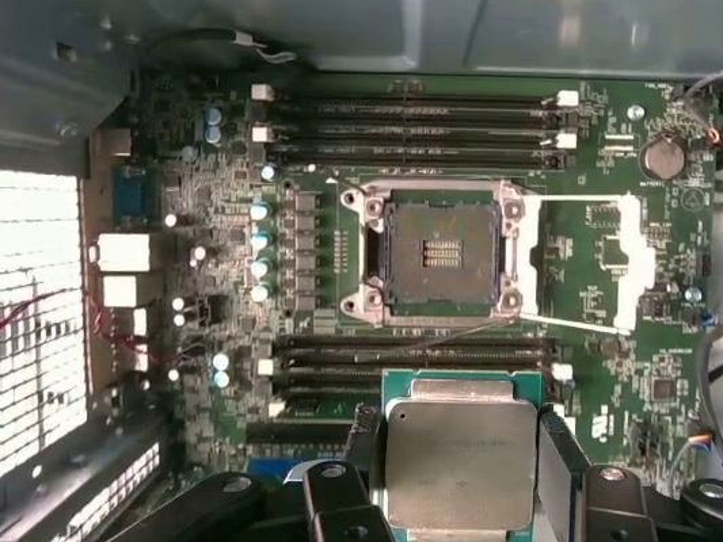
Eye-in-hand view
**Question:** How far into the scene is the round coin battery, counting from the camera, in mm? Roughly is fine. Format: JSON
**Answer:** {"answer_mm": 274}

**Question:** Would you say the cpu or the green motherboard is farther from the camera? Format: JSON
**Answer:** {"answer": "green motherboard"}

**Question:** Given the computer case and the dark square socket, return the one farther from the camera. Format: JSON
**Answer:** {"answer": "dark square socket"}

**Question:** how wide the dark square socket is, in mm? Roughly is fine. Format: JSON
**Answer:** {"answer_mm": 58}

